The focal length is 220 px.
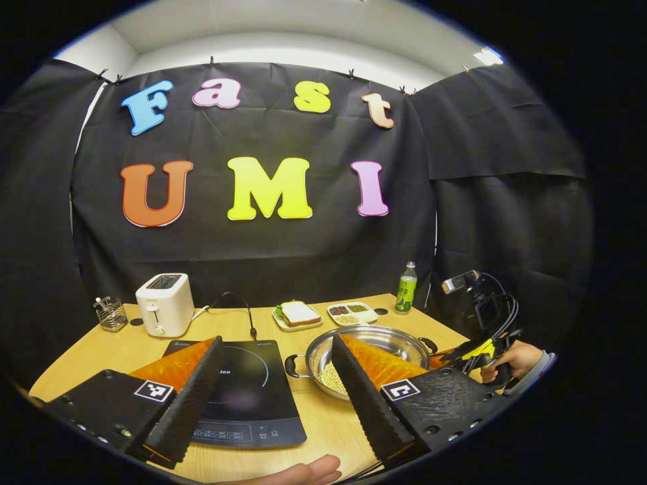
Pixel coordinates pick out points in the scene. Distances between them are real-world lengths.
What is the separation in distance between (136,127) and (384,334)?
4.182ft

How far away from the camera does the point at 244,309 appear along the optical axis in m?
0.741

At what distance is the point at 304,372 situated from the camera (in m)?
0.407

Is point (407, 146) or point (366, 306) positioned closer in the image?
point (366, 306)

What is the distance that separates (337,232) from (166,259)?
74.2cm

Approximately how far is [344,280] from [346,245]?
7.36 inches

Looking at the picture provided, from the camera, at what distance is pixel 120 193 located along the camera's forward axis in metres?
0.572

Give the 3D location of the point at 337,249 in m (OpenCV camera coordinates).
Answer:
(0.064, 0.037, 0.963)

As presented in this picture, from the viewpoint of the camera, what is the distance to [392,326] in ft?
2.062

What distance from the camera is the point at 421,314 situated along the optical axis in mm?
714

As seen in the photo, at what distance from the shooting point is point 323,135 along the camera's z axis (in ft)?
2.927

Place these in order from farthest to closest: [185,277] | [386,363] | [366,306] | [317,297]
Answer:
[317,297] → [366,306] → [185,277] → [386,363]

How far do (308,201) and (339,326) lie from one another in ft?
1.896

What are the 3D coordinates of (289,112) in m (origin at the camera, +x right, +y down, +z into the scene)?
(-0.121, -0.683, 0.821)

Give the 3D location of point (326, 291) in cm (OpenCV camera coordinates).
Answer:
(2.1, 25.3, 97.5)

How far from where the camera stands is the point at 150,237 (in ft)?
2.166

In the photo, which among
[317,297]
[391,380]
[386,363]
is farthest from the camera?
[317,297]

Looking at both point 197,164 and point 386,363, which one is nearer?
point 386,363

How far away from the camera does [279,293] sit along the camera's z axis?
35.30 inches

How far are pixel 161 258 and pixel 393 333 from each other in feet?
2.869

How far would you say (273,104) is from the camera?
78.9 centimetres

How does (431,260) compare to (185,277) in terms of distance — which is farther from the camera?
(431,260)

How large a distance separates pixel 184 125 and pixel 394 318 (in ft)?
3.930
